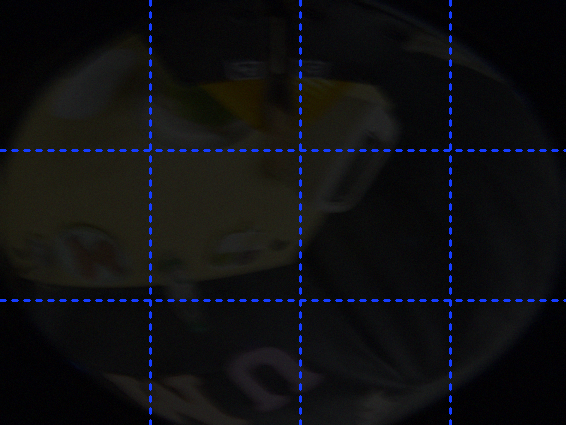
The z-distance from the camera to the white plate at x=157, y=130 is 210 millimeters.
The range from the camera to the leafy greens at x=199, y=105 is 202 millimeters.
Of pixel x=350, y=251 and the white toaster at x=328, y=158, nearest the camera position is the white toaster at x=328, y=158.
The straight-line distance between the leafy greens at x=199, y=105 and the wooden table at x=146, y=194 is 203 millimeters.
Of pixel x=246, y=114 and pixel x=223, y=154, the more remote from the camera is pixel x=223, y=154.
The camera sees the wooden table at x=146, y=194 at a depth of 284 millimeters.
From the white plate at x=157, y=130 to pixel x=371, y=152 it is 327 millimeters.
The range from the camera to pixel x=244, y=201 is 433 millimeters.
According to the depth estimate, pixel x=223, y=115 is 233 millimeters from the camera.
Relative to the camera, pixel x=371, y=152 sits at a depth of 270 millimeters.
